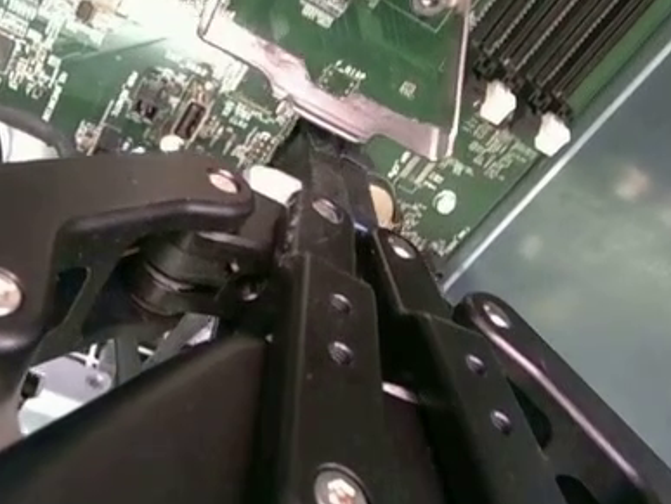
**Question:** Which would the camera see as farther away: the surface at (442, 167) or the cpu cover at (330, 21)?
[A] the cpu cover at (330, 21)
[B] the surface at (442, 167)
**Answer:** [B]

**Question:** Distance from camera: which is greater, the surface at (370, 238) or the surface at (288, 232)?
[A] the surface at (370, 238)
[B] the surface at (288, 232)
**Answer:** [A]

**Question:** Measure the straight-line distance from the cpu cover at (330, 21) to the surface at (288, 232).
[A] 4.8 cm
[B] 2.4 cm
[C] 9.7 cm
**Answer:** [C]

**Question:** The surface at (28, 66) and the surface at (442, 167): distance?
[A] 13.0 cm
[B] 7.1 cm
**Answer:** [A]

